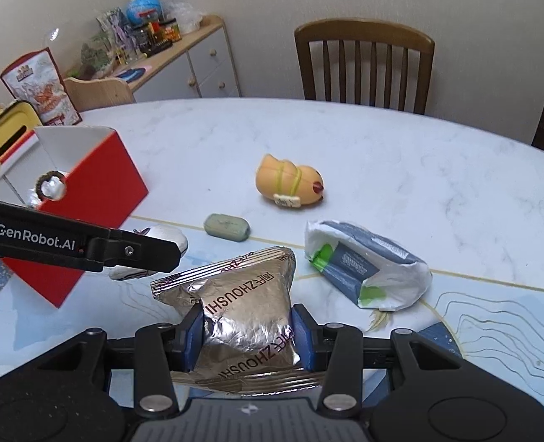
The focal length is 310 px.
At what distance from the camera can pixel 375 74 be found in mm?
892

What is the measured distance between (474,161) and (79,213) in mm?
497

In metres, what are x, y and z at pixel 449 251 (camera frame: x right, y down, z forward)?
(0.179, 0.028, 0.276)

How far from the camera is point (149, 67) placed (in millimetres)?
703

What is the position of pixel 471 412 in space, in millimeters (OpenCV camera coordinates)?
(40, 36, 43)

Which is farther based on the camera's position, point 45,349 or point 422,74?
point 422,74

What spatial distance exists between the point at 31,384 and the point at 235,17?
1173mm

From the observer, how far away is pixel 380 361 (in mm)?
78

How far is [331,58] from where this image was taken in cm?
90.4

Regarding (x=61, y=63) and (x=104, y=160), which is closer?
(x=104, y=160)

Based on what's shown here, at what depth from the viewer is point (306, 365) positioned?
0.295ft

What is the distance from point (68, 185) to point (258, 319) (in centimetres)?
27.2

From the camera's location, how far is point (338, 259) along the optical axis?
259mm

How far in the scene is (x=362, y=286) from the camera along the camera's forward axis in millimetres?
245

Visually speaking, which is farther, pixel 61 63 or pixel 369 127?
pixel 61 63

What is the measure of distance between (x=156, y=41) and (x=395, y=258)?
3.232 feet

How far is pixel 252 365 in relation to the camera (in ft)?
0.353

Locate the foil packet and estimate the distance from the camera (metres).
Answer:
[247,313], 0.116 metres
